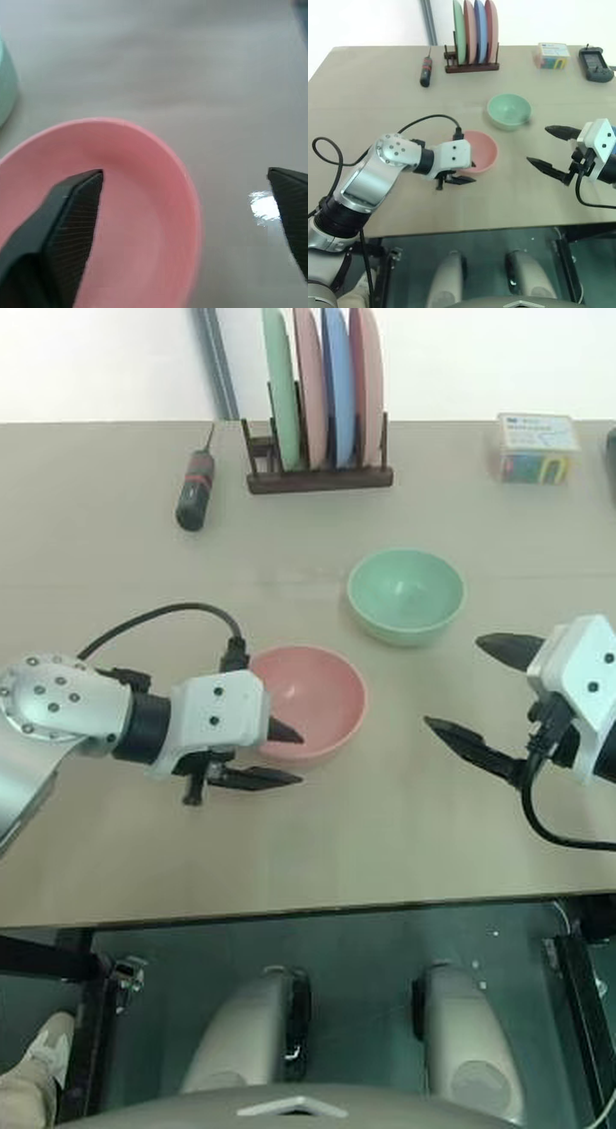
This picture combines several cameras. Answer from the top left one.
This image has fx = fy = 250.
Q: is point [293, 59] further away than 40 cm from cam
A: no
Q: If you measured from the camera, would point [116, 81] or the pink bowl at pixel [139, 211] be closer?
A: the pink bowl at pixel [139, 211]
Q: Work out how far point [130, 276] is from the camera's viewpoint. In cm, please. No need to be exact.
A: 16 cm
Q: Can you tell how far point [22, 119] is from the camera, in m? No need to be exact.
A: 0.25 m
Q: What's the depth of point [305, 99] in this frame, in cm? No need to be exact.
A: 21 cm
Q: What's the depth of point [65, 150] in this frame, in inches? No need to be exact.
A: 7 in
